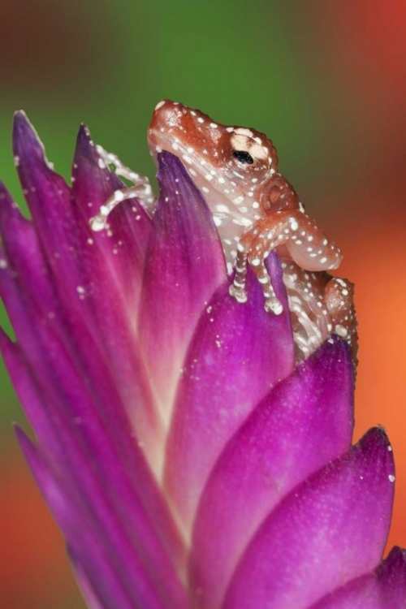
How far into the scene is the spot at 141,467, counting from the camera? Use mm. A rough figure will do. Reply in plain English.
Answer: From the viewpoint of this photo, the spot at 141,467 is 100 mm away.
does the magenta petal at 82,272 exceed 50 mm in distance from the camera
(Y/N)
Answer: Y
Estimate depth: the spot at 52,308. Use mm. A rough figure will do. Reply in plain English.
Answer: The image puts the spot at 52,308 at a depth of 101 mm.
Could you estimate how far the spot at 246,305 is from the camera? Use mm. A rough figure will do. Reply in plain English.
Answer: The image puts the spot at 246,305 at a depth of 106 mm.
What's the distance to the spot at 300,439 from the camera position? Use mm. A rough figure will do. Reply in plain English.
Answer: The distance between the lens and the spot at 300,439 is 104 mm.
